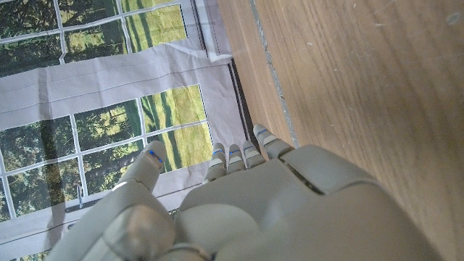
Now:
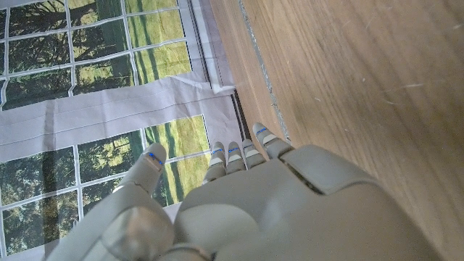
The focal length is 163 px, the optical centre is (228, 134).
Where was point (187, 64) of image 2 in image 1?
[182, 31]
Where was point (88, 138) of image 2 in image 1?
[84, 107]
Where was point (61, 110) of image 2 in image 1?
[53, 79]
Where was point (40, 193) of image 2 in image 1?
[42, 160]
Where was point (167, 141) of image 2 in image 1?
[163, 110]
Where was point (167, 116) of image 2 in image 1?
[163, 85]
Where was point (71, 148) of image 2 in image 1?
[68, 117]
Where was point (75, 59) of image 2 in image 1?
[63, 25]
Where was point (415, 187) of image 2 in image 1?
[395, 113]
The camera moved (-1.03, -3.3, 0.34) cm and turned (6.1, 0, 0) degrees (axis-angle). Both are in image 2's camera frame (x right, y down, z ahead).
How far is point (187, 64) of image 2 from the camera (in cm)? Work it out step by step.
In image 1: (182, 31)
Lens distortion: small, but non-square pixels can throw off triangulation
Estimated depth ≈ 56.7 cm
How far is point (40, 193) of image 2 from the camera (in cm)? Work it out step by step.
In image 1: (42, 160)
Lens distortion: small, but non-square pixels can throw off triangulation
Estimated depth ≈ 44.7 cm
